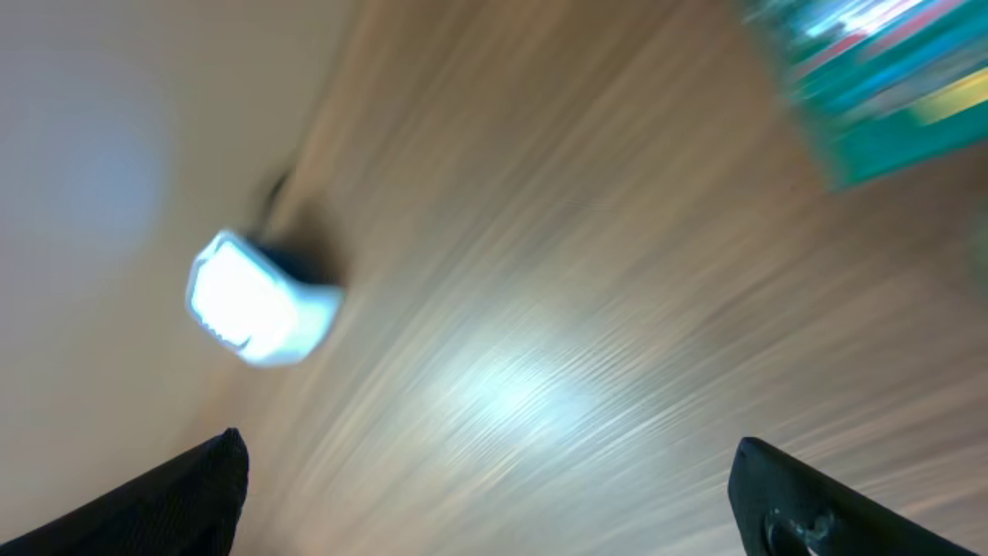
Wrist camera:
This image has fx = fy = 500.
Tell me the gap between the fingertips and the green printed packet.
0.234 metres
For alignment with the white rounded scanner box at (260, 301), is a left correction of the hand required? True or false?
true
camera to the white rounded scanner box distance pls
0.484 metres
